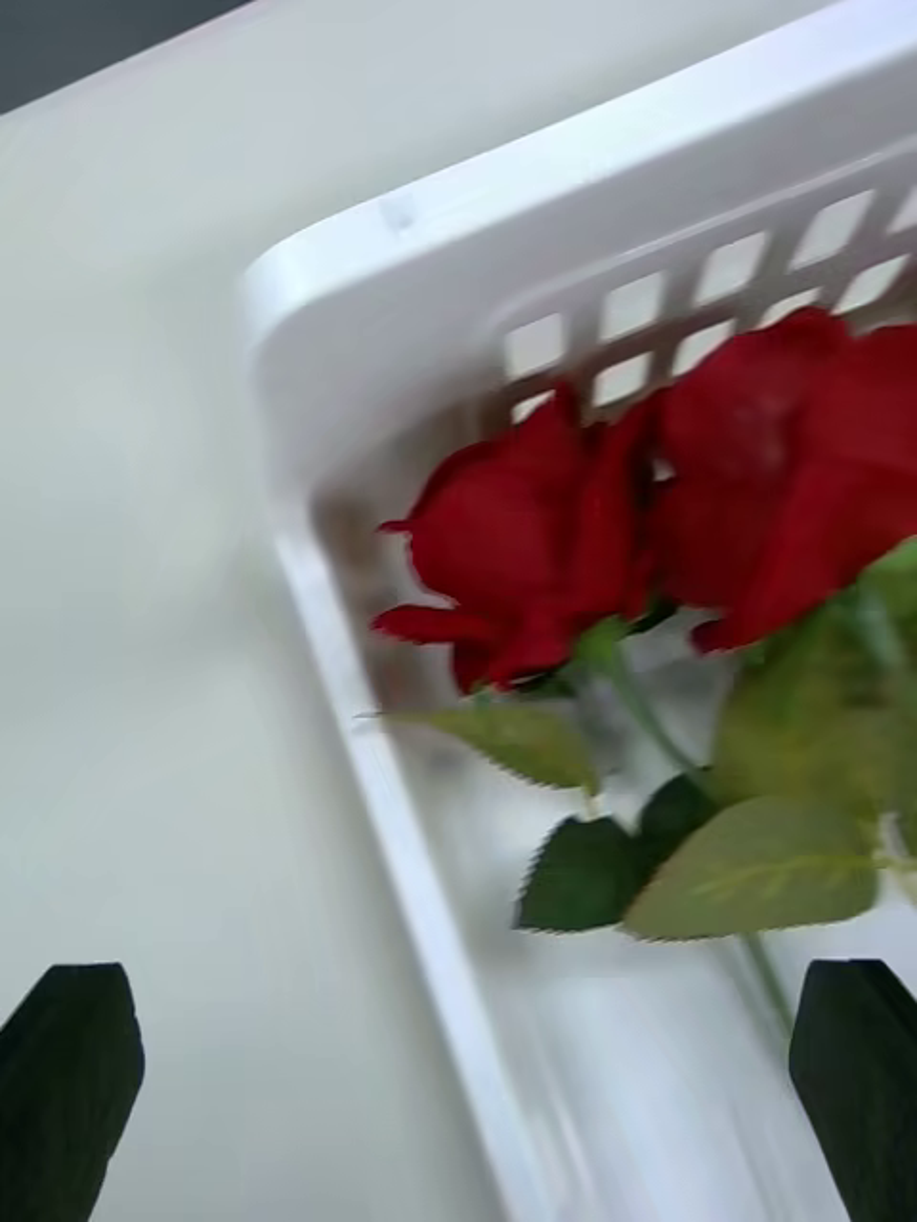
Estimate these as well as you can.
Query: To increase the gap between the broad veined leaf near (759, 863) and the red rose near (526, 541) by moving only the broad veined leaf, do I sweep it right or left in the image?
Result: right
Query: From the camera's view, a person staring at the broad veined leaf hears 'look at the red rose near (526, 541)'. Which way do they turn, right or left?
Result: left
